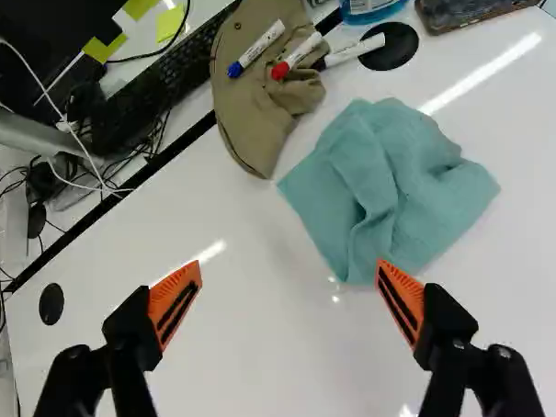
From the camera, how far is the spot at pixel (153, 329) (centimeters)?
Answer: Roughly 11.5 centimetres
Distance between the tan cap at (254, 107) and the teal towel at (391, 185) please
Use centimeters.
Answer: Roughly 25.6 centimetres
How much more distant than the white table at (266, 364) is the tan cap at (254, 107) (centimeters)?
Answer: Roughly 7.3 centimetres
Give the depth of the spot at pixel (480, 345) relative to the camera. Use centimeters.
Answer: Roughly 23.3 centimetres
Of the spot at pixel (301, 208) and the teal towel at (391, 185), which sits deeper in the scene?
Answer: The spot at pixel (301, 208)
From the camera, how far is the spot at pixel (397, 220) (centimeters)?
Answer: Roughly 26.6 centimetres
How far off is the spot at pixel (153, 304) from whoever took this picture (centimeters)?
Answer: Roughly 12.6 centimetres
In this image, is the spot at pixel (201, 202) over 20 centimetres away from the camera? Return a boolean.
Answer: True
